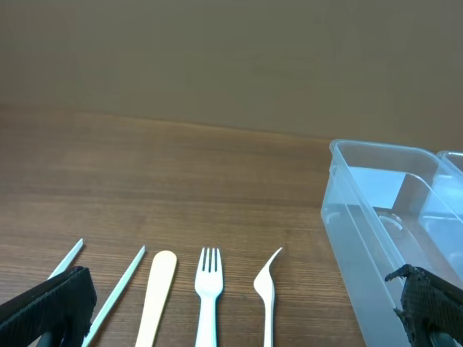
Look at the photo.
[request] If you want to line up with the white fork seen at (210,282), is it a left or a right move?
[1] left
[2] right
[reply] 1
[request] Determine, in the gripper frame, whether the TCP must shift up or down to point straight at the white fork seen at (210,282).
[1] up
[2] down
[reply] 2
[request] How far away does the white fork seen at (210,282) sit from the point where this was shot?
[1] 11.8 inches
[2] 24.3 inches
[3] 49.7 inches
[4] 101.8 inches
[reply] 1
